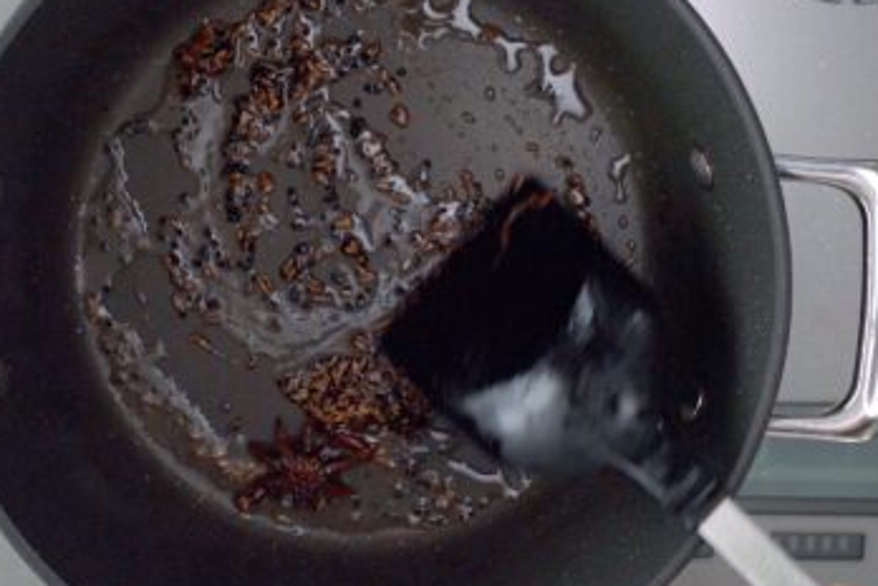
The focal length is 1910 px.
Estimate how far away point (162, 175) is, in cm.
57.7
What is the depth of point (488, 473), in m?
0.591
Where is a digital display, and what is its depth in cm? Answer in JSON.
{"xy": [876, 468], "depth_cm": 55.8}
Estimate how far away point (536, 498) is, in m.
0.587
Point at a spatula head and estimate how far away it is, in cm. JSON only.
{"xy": [541, 344], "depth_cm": 54.4}
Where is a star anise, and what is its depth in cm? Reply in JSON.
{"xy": [304, 468], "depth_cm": 58.9}
